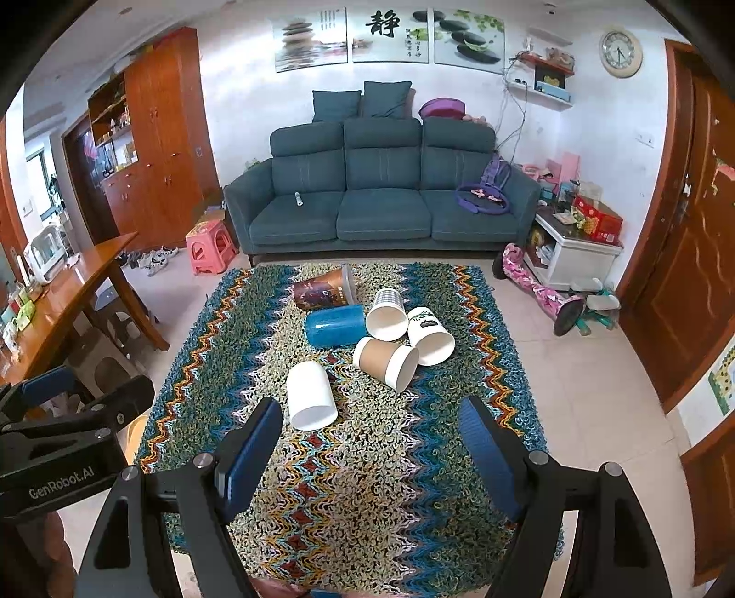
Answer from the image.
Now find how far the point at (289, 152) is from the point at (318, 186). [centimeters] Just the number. 37.8
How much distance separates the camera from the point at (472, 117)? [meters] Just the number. 1.650
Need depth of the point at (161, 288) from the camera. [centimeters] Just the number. 182.5
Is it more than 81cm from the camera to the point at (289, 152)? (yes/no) yes
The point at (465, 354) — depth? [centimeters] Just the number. 47.2
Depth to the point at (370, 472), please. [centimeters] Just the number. 33.4
